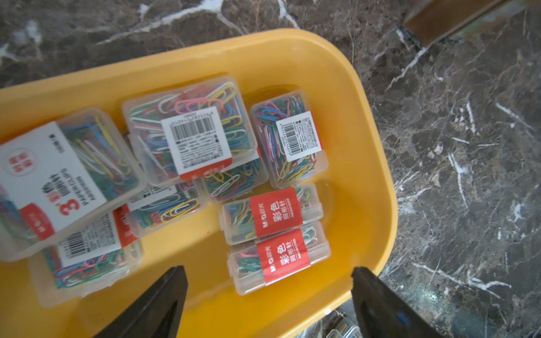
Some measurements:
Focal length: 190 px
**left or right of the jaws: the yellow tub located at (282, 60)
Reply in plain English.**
Measured against the claw, the yellow tub lies right.

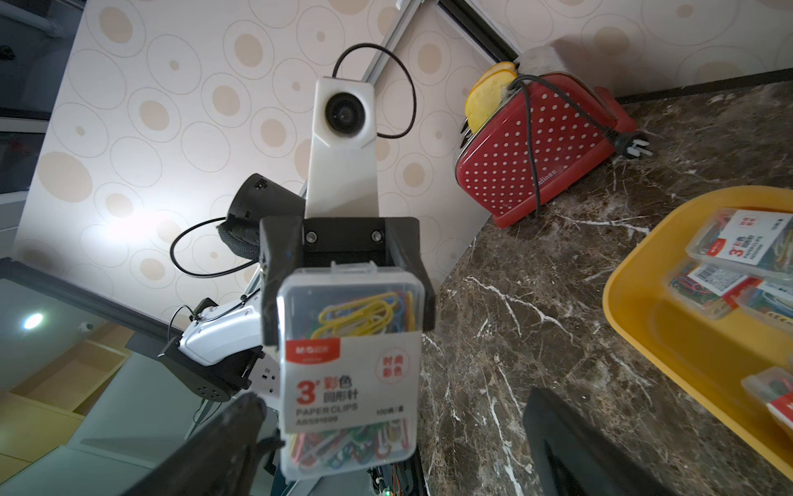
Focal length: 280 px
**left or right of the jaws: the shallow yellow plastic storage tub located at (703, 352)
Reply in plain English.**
Measured against the claw, the shallow yellow plastic storage tub lies right.

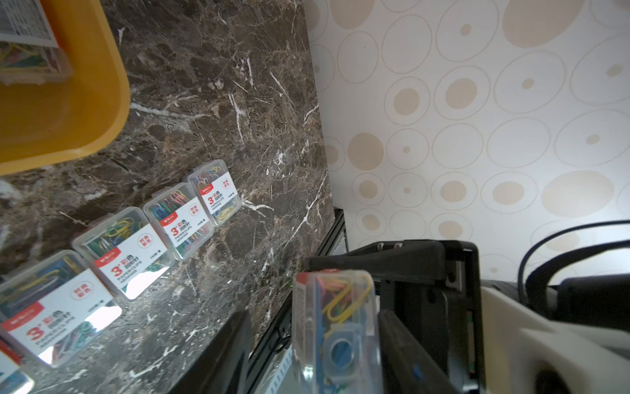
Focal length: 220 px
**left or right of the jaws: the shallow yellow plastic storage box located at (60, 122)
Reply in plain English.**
Measured against the claw, the shallow yellow plastic storage box lies left.

